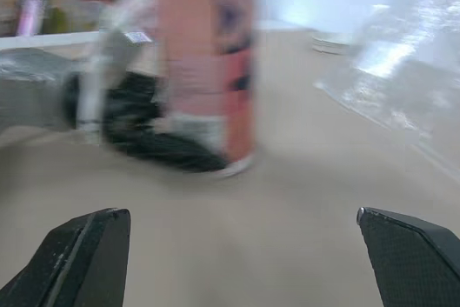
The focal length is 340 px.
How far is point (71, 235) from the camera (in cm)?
7.2
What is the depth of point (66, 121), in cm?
28.6
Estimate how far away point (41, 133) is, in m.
0.310
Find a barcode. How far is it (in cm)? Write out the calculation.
Pixel: (205, 130)
Edges: (173, 130), (224, 134)
Size in pixels = sqrt((224 - 173)^2 + (134 - 130)^2) = 51 px
Actual size: about 3.9 cm
Depth = focal length * actual size / size in pixels = 340 * 3.9 / 51 = 26.0 cm
